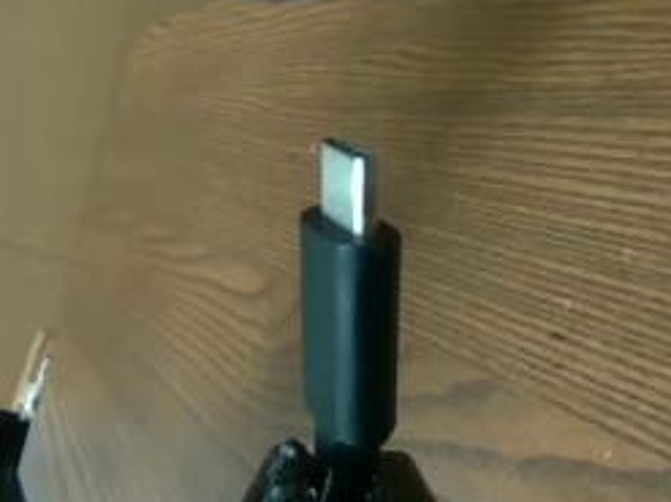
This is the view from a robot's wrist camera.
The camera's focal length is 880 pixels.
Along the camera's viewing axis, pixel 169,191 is 614 mm out.
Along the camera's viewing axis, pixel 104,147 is 843 mm out.
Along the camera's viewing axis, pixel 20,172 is 814 mm out.
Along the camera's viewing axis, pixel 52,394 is 808 mm out.
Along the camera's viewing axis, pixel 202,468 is 454 mm out.
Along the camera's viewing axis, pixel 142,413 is 560 mm out.
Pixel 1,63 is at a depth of 792 mm.
